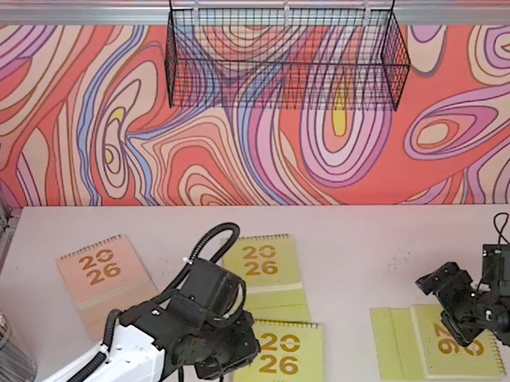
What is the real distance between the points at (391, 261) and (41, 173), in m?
0.76
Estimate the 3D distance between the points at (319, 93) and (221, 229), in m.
0.50
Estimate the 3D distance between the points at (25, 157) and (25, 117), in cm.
10.4
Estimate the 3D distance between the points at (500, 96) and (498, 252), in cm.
43.9
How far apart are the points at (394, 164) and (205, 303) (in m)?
0.69
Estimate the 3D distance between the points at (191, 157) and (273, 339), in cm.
43.2
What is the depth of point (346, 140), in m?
1.14
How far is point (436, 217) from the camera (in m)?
1.24
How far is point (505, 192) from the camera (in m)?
1.25
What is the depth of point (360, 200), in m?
1.25
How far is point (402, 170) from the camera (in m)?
1.19
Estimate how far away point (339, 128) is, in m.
1.12
